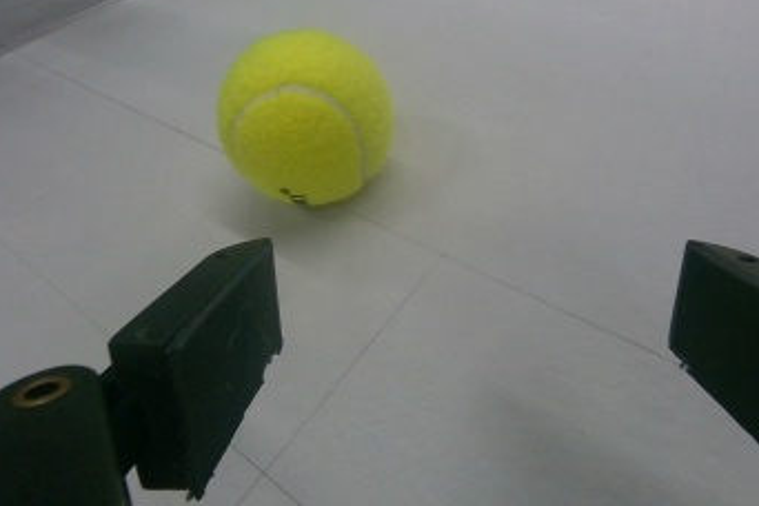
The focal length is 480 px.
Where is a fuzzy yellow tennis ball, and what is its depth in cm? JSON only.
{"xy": [305, 100], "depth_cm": 16.1}
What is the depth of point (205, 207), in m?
0.213
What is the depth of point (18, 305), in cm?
18.7
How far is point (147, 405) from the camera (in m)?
0.062
